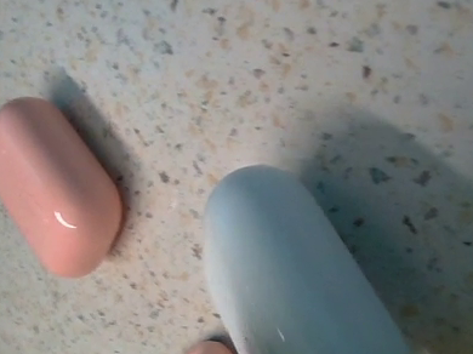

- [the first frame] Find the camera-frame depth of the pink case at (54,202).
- I'd say 143 millimetres.
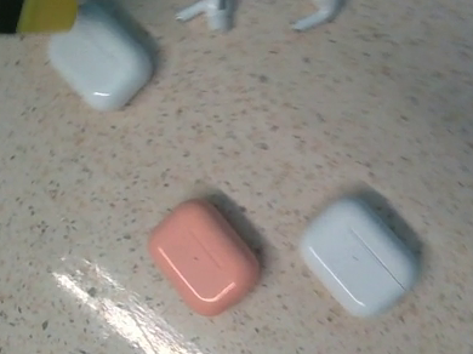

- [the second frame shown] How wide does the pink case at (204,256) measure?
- Around 58 millimetres, I'd say.
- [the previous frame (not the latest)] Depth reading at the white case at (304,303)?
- Somewhere near 77 millimetres.
